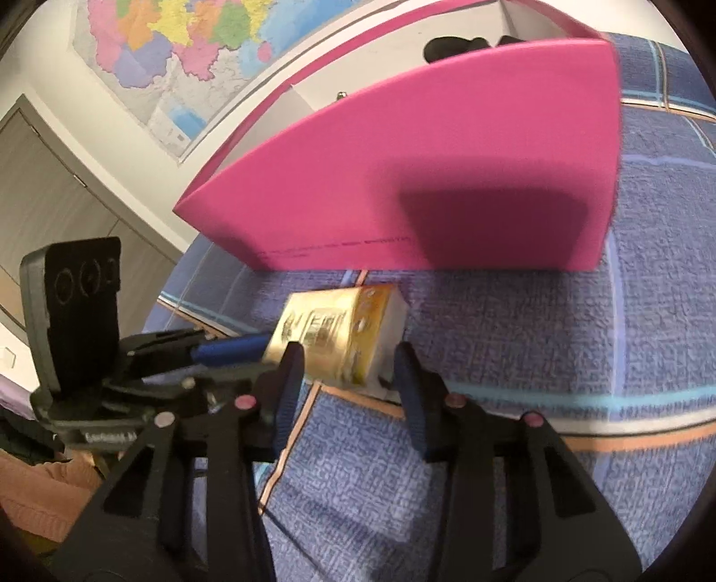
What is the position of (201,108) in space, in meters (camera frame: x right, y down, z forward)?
(-0.293, -0.341, 0.407)

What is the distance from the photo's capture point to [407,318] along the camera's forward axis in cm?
13.2

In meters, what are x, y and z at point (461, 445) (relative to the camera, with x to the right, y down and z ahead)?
(0.028, 0.042, 0.056)

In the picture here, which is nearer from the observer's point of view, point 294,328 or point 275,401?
point 275,401

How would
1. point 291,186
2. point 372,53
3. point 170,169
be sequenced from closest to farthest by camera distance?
point 291,186
point 372,53
point 170,169

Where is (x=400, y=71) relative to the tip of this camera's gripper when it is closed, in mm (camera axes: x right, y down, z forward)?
(53, -258, 97)

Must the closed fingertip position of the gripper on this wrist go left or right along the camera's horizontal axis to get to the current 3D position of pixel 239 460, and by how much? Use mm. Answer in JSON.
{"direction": "left", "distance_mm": 27}

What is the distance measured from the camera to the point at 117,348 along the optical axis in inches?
5.12

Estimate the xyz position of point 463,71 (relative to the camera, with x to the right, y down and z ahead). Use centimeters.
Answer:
(2.6, -4.7, 4.4)

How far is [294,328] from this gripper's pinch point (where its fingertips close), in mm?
34

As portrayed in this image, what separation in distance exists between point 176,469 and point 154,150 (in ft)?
2.780

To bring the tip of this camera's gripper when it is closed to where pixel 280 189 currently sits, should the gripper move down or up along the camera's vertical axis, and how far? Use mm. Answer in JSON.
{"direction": "up", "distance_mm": 76}

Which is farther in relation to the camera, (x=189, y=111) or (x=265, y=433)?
(x=189, y=111)

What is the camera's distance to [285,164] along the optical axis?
0.314ft

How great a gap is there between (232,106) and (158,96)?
9.16 inches

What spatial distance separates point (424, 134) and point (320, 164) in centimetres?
4.0

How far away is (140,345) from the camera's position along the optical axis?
13.5 cm

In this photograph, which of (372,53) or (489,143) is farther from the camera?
(372,53)

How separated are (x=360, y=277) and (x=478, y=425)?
0.116 meters

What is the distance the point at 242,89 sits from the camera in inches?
13.71

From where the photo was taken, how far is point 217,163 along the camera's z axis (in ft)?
0.791

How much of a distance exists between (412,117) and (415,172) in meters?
0.022

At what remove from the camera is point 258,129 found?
27.5 centimetres

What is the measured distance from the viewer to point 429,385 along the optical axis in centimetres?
8.3

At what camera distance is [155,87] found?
363mm

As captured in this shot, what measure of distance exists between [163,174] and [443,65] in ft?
3.003

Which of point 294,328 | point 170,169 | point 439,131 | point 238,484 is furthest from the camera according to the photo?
point 170,169
